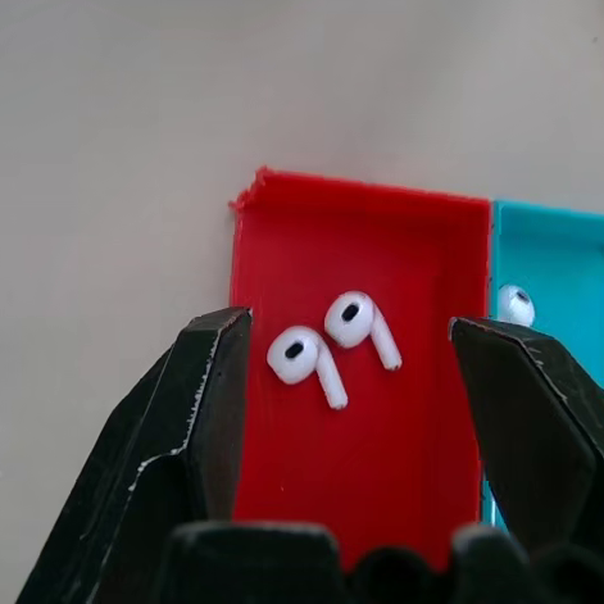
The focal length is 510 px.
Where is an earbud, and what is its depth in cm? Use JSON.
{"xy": [354, 318], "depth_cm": 16.3}
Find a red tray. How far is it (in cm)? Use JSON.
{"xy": [303, 260], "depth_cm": 16.8}
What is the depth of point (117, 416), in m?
0.067
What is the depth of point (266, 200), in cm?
16.1
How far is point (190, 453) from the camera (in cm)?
6.1
